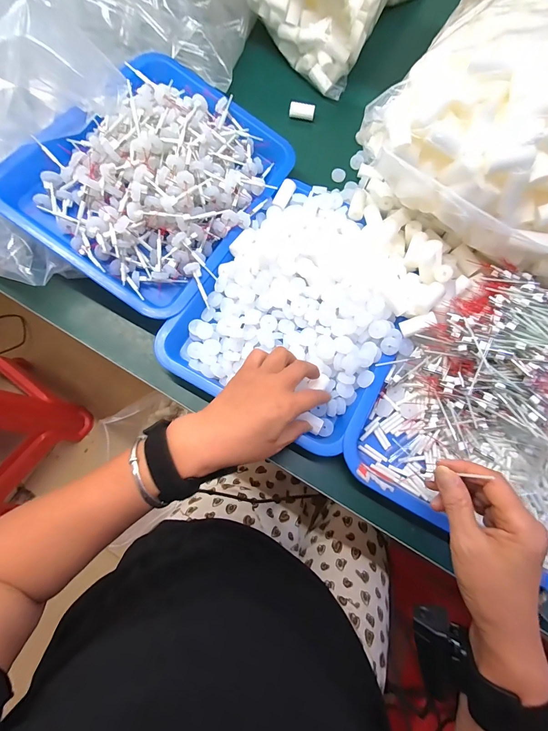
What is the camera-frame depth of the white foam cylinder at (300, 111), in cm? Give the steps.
Edges: (289, 109), (314, 114)
Real size across the line of sight ≈ 4.3 cm
Size in pixels = sqrt((314 - 289)^2 + (114 - 109)^2) = 25 px
Focal length ≈ 330 px
Depth = focal length * real size / size in pixels = 330 * 4.3 / 25 = 56.8 cm
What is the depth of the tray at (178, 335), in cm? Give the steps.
Edges: (304, 182), (194, 389)
Real size across the line of sight ≈ 29.0 cm
Size in pixels = sqrt((304 - 194)^2 + (389 - 182)^2) = 234 px
Depth = focal length * real size / size in pixels = 330 * 29.0 / 234 = 40.9 cm
